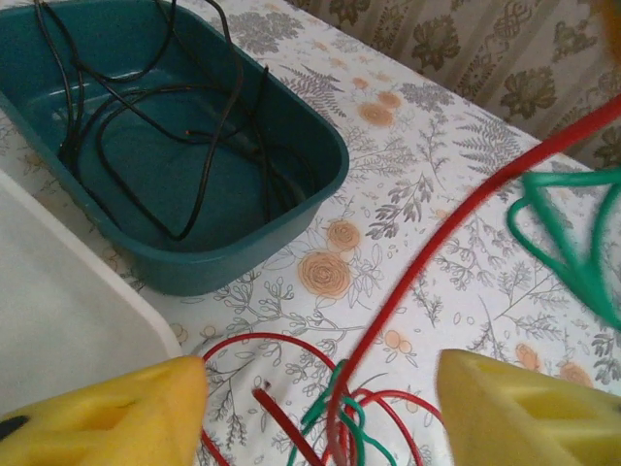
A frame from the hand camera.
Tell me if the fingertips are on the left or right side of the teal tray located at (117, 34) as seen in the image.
Right.

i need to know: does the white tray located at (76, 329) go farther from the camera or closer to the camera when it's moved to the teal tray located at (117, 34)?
Farther.

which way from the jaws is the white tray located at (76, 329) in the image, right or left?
Left.

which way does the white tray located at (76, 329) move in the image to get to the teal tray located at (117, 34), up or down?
Up.

